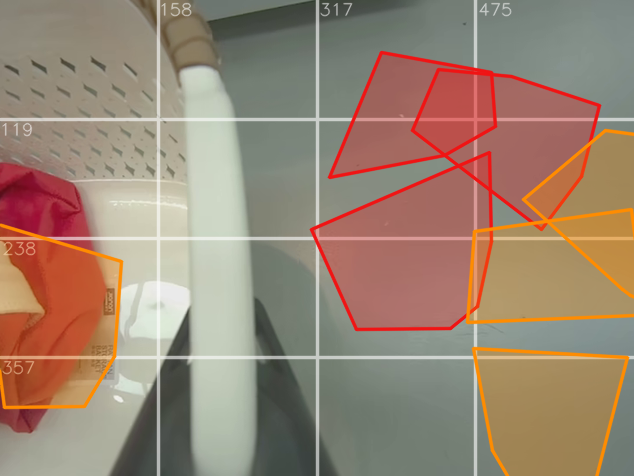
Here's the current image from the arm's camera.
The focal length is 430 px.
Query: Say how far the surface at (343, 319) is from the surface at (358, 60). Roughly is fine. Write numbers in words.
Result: Thirteen centimetres.
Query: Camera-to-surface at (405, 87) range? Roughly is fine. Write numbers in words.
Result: Twenty-three centimetres.
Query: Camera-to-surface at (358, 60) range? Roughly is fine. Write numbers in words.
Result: Twenty-four centimetres.
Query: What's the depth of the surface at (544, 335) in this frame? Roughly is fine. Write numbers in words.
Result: Twenty centimetres.
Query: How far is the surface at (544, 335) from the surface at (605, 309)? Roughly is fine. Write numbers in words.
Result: Three centimetres.
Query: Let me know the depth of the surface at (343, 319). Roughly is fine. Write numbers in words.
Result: Twenty-one centimetres.
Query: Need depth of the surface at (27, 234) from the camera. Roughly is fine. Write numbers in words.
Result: Twenty centimetres.
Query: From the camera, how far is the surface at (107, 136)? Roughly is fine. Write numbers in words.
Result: Twenty centimetres.
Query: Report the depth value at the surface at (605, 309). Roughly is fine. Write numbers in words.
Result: Twenty centimetres.
